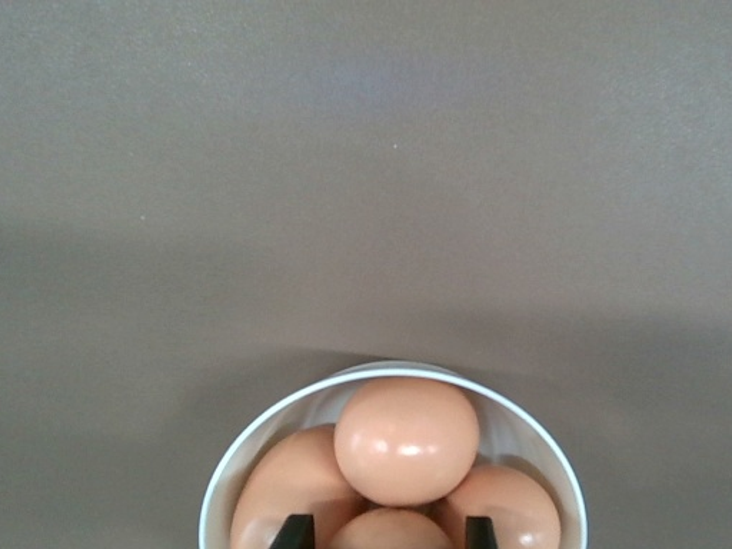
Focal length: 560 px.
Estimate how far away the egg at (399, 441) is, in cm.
16.8
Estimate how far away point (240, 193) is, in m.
0.18
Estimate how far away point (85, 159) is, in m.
0.18
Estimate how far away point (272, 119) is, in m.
0.18
